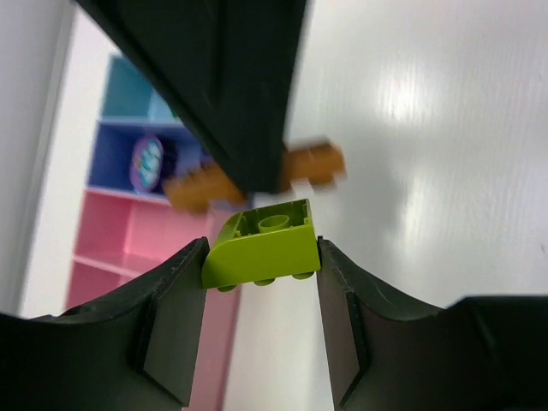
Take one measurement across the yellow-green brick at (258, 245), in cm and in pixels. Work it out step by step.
Actual span: about 4.1 cm
Opposite edges: (207, 255), (315, 236)
Apparent span = sqrt((315 - 207)^2 + (255 - 236)^2) = 110 px
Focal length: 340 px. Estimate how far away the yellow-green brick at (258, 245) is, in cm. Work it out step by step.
Distance = focal length * actual span / apparent span = 340 * 4.1 / 110 = 12.7 cm
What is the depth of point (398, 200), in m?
0.303
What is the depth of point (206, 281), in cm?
12.9
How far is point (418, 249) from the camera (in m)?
0.292
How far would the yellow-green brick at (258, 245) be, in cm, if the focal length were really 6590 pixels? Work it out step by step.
Distance = focal length * actual span / apparent span = 6590 * 4.1 / 110 = 245.6 cm
